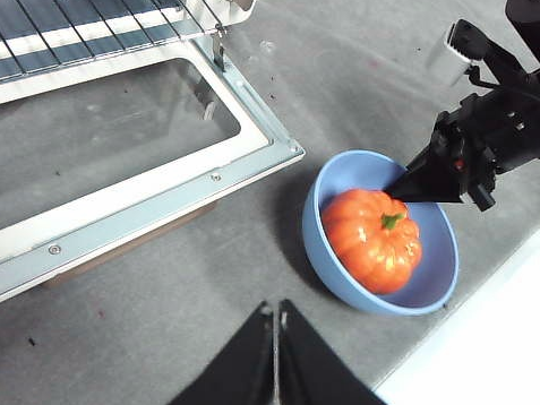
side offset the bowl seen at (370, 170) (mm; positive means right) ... 81
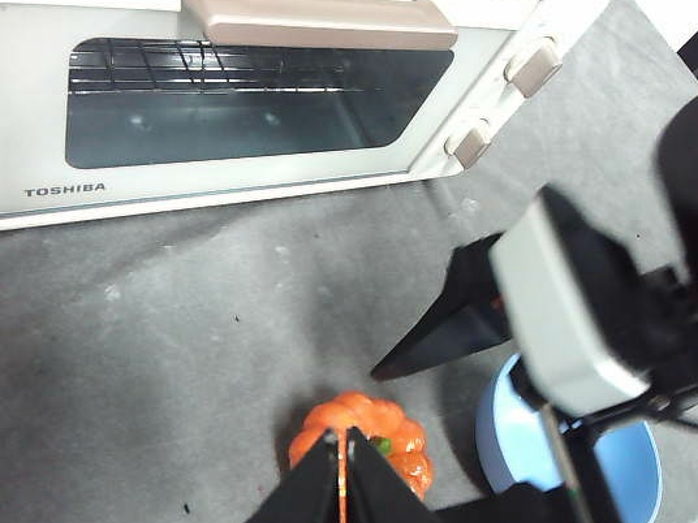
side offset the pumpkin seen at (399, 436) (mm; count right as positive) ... 32
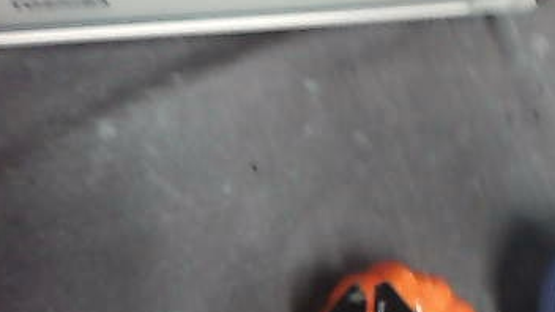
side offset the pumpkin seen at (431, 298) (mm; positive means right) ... 28
